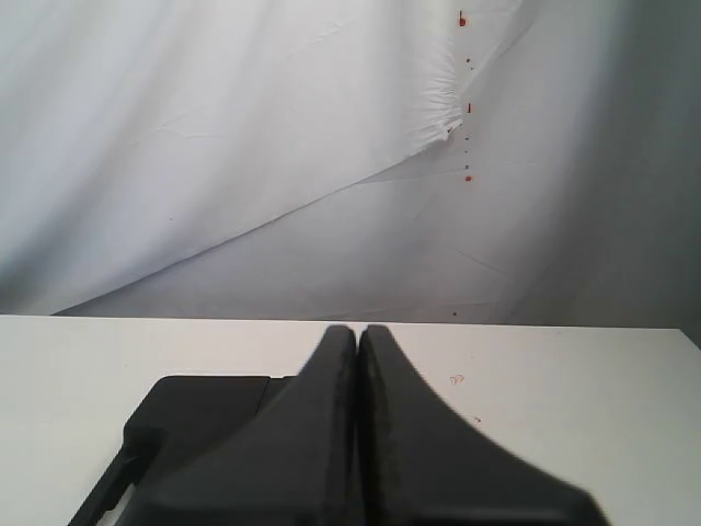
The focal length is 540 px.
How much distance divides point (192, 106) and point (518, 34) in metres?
0.523

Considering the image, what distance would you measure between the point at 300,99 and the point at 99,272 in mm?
511

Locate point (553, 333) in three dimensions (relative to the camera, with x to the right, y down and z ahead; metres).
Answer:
(0.255, 0.116, 0.677)

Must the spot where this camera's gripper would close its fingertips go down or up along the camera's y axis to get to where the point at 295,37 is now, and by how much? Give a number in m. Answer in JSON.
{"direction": "up", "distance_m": 0.346}

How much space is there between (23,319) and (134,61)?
42.3cm

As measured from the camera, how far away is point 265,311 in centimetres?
103.0

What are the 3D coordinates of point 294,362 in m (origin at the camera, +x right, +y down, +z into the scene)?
(-0.064, 0.140, 0.624)

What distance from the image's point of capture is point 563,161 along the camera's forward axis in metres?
0.874

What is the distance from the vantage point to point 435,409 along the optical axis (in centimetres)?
8.1

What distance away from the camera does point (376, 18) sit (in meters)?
0.816

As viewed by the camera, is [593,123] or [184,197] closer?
[593,123]

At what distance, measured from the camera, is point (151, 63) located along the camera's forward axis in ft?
2.838

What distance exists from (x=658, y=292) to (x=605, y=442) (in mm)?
552

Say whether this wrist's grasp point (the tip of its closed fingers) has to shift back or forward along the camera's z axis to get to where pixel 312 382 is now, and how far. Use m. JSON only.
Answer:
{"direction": "back", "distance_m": 0.032}

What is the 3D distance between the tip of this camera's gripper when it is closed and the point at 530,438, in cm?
42.4

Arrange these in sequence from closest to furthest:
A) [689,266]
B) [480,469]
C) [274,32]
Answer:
[480,469] < [274,32] < [689,266]

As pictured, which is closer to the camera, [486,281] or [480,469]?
[480,469]

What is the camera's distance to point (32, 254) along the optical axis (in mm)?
1016

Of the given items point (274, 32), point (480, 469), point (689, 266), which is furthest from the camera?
point (689, 266)

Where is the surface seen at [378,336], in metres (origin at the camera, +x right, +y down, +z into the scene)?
(0.006, 0.020, 0.110)

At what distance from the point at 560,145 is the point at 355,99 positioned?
1.098 feet

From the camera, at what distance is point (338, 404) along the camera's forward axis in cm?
8.2

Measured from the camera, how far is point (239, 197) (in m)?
0.940

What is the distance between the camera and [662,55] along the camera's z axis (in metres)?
0.811

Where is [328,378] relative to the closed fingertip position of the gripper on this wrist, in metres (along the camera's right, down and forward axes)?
(-0.005, -0.011, -0.030)

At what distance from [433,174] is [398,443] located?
85.0 centimetres
